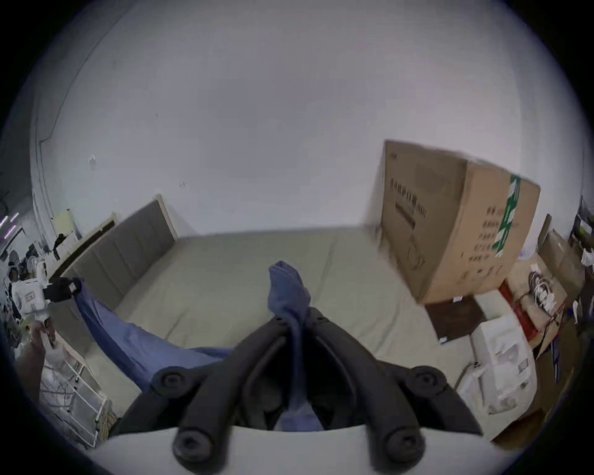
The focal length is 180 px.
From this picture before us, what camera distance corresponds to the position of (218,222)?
1.122 metres

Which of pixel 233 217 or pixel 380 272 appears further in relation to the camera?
pixel 233 217

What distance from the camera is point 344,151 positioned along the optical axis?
0.820 meters

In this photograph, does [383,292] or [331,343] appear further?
[383,292]

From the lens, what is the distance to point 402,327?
45.1cm

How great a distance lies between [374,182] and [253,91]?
0.817 meters

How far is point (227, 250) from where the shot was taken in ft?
3.152

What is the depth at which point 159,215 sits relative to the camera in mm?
1040

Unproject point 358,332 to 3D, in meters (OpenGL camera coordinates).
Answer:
(0.190, -0.294, -0.473)

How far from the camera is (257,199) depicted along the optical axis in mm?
1013

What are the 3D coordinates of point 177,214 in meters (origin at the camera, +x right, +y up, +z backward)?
(-0.903, 0.179, -1.125)

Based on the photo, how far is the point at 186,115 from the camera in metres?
0.749

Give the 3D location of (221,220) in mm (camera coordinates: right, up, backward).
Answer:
(-513, 116, -1115)

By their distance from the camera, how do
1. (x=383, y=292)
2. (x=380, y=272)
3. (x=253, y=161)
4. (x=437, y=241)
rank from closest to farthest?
1. (x=437, y=241)
2. (x=383, y=292)
3. (x=380, y=272)
4. (x=253, y=161)

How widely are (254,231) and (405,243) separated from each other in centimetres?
87.7

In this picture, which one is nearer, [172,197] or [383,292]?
[383,292]

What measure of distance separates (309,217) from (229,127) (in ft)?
2.303

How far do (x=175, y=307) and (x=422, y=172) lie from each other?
1.100 metres

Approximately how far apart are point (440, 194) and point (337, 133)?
597 mm

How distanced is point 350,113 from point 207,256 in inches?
43.03

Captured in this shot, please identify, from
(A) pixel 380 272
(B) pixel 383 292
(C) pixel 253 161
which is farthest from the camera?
(C) pixel 253 161

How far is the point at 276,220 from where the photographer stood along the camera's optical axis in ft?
3.524

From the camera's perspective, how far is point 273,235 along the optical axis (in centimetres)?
104.2
